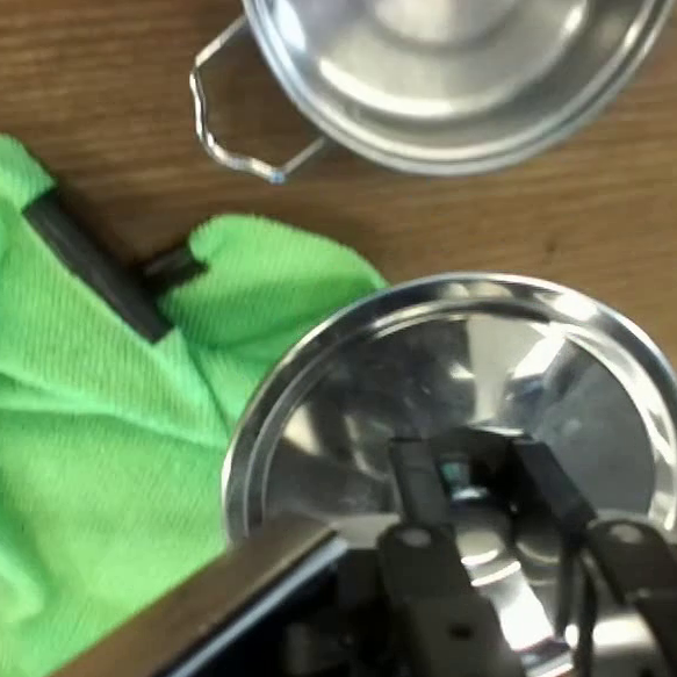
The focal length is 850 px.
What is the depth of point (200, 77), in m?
0.22
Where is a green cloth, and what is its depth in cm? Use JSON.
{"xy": [72, 418], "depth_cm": 25.9}
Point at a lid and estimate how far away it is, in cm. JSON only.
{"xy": [490, 352], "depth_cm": 17.0}
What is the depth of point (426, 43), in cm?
21.3
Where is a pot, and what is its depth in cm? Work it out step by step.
Pixel: (444, 79)
Edges: (191, 87), (624, 87)
Span in pixels = 624 - 191 = 433 px
Real span ≈ 11.1 cm
Depth = focal length · real span / span in pixels = 850 · 11.1 / 433 = 21.8 cm
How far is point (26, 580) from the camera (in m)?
0.28
